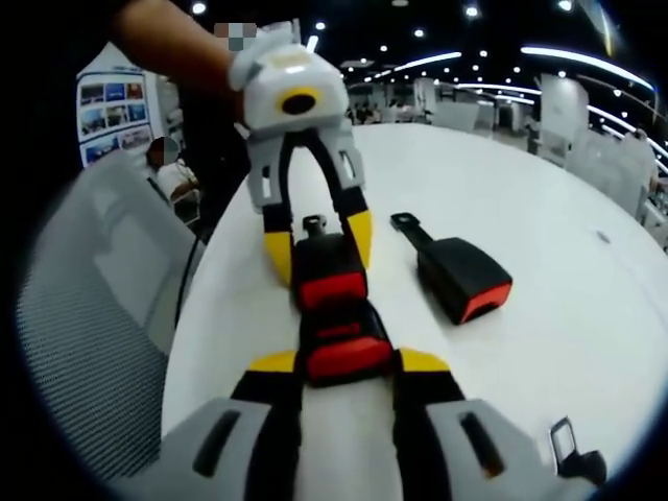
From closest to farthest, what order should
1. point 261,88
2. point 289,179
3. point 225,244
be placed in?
point 261,88
point 225,244
point 289,179

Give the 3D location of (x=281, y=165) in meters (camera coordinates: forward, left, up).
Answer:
(0.165, 0.049, 0.074)

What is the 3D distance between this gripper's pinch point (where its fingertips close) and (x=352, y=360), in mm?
25

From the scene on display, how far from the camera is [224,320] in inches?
6.11

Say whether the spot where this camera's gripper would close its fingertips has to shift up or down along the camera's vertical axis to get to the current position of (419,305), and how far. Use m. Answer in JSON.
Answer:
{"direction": "up", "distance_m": 0.026}

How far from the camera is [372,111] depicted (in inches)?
165.21

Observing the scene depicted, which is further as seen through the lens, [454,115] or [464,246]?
[454,115]

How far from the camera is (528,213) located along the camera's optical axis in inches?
9.49

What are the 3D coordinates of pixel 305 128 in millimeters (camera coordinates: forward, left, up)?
(150, 28, 99)

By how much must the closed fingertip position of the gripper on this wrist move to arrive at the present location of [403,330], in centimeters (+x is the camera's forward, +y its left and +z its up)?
(1.1, -3.7, 1.2)

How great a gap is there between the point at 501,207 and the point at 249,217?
375 mm

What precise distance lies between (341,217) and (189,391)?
179 millimetres

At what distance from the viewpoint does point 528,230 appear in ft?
0.681

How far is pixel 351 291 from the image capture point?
142 mm

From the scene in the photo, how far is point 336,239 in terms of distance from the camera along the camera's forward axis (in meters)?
0.183

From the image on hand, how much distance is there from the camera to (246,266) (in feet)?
0.684

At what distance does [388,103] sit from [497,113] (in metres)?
2.759

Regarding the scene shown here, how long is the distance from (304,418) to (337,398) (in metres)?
0.022

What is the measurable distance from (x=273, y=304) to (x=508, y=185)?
45.8 cm

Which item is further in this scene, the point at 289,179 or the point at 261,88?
the point at 289,179

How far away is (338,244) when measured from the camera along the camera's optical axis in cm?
17.6

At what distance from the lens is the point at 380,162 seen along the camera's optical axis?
18.10 inches

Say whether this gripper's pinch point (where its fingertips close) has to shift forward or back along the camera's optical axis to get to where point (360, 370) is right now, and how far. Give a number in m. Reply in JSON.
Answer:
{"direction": "back", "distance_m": 0.022}

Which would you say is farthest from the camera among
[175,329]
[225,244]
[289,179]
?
[289,179]

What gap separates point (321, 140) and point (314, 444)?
0.206m

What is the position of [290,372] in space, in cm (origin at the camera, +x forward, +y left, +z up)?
(8.5, 2.2, -5.0)
